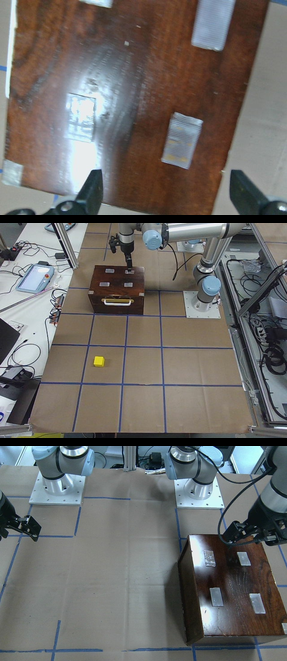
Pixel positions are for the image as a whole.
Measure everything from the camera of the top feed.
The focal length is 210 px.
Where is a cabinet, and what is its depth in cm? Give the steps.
Position in the image: (130, 89)
Endpoints: (8, 101), (241, 108)
Apparent size = √((241 − 8)² + (108 − 101)²) = 233 px
Physical size ≈ 25.6 cm
Distance = focal length × physical size ÷ apparent size = 210 × 25.6 ÷ 233 = 23.1 cm
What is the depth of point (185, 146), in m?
0.24
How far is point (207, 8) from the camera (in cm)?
21.5
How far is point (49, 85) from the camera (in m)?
0.23
